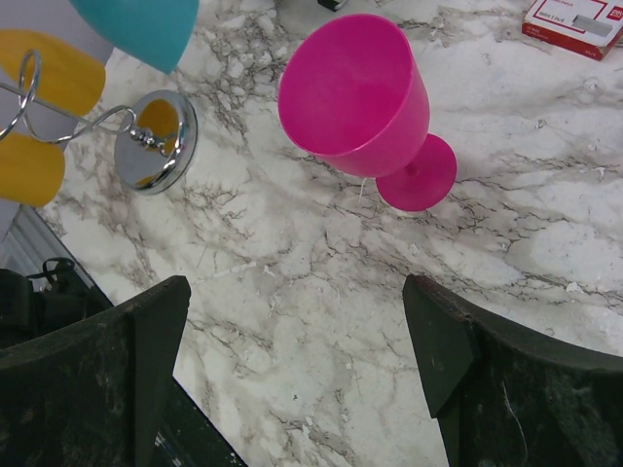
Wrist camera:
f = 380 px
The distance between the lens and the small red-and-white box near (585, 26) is 12 inches.
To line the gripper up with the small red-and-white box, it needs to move 9 inches right.
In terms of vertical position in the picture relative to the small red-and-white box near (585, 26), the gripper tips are further down.
